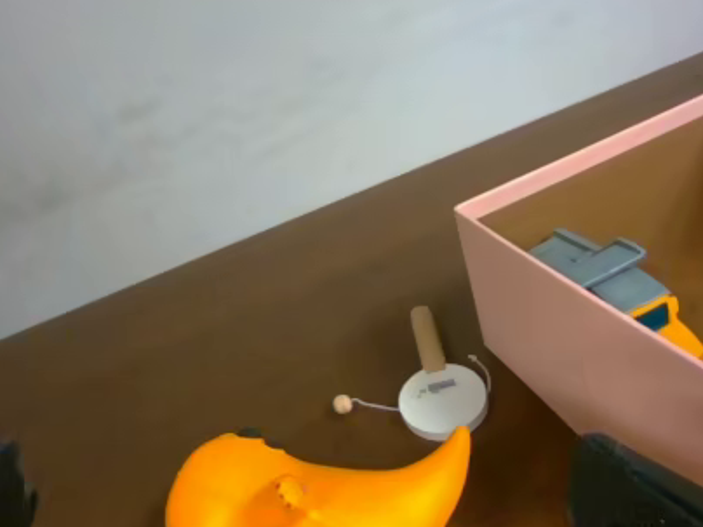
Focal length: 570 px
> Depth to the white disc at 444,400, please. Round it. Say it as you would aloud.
thirty-three centimetres
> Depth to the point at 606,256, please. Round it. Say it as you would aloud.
twenty-nine centimetres
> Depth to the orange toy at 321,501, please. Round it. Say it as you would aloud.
twenty-three centimetres
